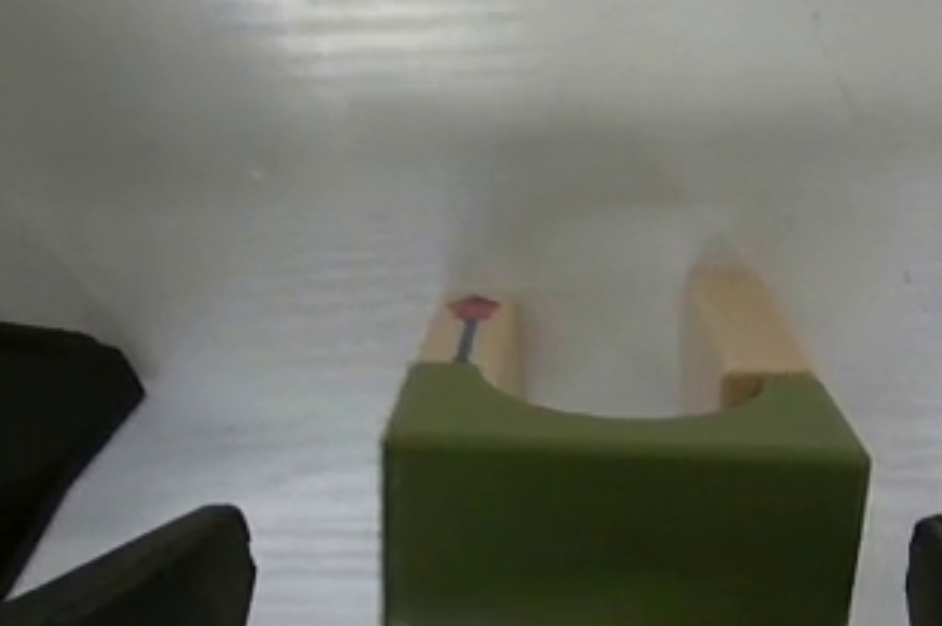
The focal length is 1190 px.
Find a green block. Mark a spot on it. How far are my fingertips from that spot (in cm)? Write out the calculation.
Where the fingertips would meet: at (573, 540), depth ≈ 14.9 cm
Green block: at (549, 531), depth ≈ 14.4 cm
Ahead = object depth - fingertip depth = 14.4 - 14.9 = -0.5 cm
Right of the fingertips ≈ -0.3 cm
Down from the fingertips ≈ -0.2 cm
Straight-line distance = sqrt(ahead^2 + right^2 + down^2) = sqrt((-0.5)^2 + (-0.3)^2 + (-0.2)^2) = 0.6 cm
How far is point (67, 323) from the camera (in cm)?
22.5
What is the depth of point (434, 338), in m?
0.199
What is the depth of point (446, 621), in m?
0.148
